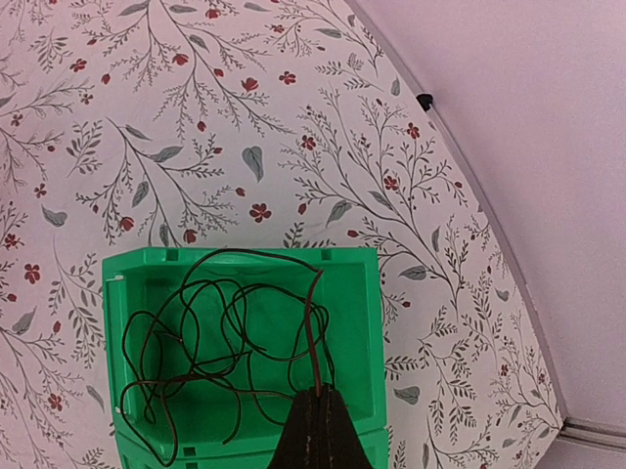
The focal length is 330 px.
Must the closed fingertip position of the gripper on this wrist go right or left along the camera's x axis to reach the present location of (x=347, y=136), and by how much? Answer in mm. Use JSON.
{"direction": "right", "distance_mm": 31}

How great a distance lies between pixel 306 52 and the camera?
1.052 ft

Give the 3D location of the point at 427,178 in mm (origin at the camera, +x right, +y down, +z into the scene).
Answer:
(120, -57, 337)

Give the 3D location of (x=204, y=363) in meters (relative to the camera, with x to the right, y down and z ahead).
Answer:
(-0.083, 0.100, 0.229)

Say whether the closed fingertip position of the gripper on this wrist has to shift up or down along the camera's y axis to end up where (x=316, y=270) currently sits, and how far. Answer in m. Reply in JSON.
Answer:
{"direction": "up", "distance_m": 0.029}

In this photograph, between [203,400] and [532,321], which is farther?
[532,321]

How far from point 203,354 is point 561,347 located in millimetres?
458

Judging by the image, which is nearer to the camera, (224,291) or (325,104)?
(224,291)

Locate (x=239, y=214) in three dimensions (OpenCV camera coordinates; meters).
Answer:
(-0.061, -0.014, 0.266)

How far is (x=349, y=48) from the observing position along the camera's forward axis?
1.120 ft

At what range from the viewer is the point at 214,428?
17.5 centimetres

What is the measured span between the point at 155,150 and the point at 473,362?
1.233 ft

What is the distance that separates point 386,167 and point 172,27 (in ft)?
0.871

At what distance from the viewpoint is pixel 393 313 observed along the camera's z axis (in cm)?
29.3

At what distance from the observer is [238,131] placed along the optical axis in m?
0.279

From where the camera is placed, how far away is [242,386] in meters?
0.234

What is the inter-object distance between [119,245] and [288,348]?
155mm

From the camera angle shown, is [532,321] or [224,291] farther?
[532,321]

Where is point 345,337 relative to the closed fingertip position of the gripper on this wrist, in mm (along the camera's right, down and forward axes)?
(20, 20, 128)

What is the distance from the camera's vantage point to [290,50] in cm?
31.5

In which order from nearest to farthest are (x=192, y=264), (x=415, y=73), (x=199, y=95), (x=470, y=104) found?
(x=192, y=264) < (x=199, y=95) < (x=470, y=104) < (x=415, y=73)

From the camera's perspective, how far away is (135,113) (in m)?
0.251

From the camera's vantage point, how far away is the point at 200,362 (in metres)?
0.227

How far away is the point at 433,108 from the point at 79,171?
396 millimetres

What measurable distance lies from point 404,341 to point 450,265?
0.311ft

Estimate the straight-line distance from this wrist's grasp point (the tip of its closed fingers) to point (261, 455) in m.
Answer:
0.107

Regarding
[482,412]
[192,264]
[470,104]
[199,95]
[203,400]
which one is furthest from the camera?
[470,104]
